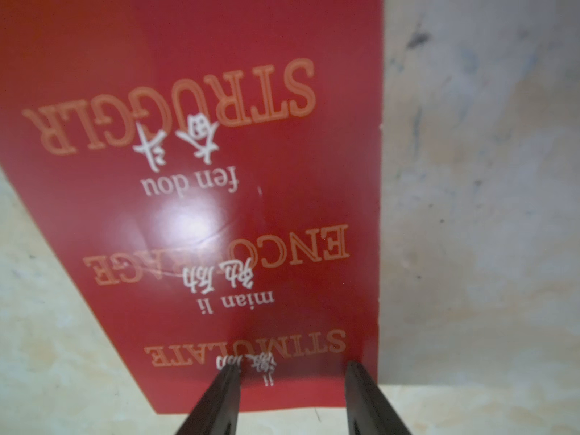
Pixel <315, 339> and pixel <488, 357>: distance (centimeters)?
Approximately 6.3 centimeters
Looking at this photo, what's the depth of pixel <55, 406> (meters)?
Approximately 0.109 meters
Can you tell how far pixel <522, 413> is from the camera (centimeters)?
Approximately 9.6 centimeters
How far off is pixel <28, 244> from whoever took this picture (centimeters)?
Approximately 7.2 centimeters
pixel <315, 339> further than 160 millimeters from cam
No
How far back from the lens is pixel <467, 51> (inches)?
Approximately 2.0 inches
